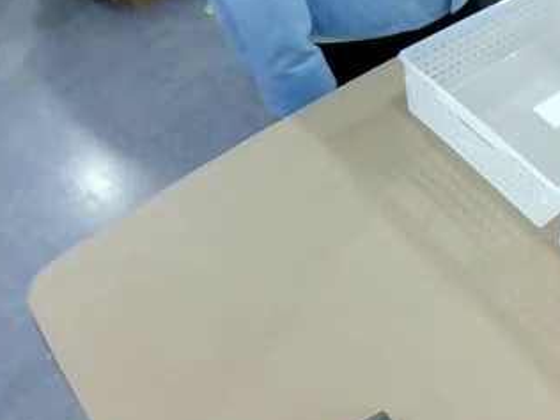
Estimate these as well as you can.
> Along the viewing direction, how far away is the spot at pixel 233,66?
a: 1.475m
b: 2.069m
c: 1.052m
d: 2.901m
b: 2.069m
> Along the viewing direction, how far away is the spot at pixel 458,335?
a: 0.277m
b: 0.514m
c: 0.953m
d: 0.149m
b: 0.514m
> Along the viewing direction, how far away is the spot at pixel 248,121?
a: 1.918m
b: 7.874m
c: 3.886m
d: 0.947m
a: 1.918m
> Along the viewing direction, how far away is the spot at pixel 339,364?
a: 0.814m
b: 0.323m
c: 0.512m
c: 0.512m
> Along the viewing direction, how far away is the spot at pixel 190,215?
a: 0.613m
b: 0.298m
a: 0.613m
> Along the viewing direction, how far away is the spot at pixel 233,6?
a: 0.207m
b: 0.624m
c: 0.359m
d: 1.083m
b: 0.624m
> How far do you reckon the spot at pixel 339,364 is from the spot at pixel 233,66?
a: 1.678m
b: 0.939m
a: 1.678m
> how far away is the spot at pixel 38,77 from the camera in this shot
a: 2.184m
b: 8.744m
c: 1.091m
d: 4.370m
a: 2.184m
